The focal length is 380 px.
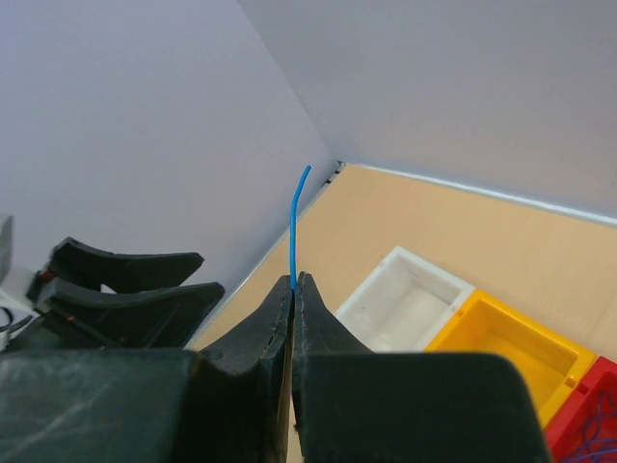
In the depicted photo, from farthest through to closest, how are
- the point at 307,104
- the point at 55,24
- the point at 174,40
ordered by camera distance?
the point at 307,104 > the point at 174,40 > the point at 55,24

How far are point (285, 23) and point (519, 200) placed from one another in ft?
1.422

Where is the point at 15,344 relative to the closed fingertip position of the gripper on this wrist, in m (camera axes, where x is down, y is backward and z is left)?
(0.053, -0.095, 0.186)

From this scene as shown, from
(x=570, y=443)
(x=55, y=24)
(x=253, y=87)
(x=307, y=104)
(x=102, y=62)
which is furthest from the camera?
(x=307, y=104)

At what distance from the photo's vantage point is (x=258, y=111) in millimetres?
681

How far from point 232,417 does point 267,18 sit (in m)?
0.657

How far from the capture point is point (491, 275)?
1.619ft

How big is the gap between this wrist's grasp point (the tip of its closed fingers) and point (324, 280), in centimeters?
48.4

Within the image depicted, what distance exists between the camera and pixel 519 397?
1.24 inches

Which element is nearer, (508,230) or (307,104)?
(508,230)

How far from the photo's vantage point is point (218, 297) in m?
0.308

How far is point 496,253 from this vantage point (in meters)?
0.509

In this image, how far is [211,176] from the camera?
0.666 metres

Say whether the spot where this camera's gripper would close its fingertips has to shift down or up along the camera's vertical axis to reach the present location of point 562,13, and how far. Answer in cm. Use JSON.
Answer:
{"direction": "up", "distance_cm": 20.7}

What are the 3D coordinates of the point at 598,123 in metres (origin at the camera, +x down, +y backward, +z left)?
(-0.111, -0.379, -0.290)

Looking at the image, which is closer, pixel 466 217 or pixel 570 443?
pixel 570 443

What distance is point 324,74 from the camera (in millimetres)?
618

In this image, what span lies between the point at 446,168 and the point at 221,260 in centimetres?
43.8

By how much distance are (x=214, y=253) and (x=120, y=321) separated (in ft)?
1.499

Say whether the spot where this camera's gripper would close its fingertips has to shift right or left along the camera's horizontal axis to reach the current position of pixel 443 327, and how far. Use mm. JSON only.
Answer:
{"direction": "right", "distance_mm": 146}

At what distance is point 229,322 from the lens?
2.214 ft

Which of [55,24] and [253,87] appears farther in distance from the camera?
[253,87]

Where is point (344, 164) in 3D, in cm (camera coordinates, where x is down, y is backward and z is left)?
(-14.9, -81.9, -7.4)

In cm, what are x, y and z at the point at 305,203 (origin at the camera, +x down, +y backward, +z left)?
(-6.6, -81.0, 1.1)

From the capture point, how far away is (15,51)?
0.461m

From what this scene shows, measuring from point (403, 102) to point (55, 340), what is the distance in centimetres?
50.1

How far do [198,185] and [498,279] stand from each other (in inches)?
19.22
